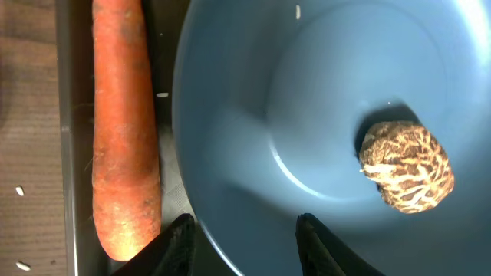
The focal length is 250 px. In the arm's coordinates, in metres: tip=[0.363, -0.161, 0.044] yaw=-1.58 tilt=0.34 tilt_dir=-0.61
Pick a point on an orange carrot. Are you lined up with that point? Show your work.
Orange carrot: pixel (126, 198)
Going straight down, the gripper lands at: (235, 201)
Gap right in the image ≈ -0.047 m
Gap up in the image ≈ 0.006 m
Image right, in the arm's axes = (cos(yaw), sin(yaw)) = (cos(-1.58), sin(-1.58)) = (-0.009, -1.000)
Image up, in the arm's axes = (-sin(yaw), cos(yaw)) = (1.000, -0.009)
Move = gap right × image right + gap up × image up = -0.047 × (-0.009, -1.000) + 0.006 × (1.000, -0.009) = (0.006, 0.047) m
New position = tip + move = (0.363, -0.161) + (0.006, 0.047) = (0.369, -0.114) m
Length of the move = √(0.006² + 0.047²) = 0.047 m
Lined up (within 0.02 m)? 0.047 ≥ 0.02, so no
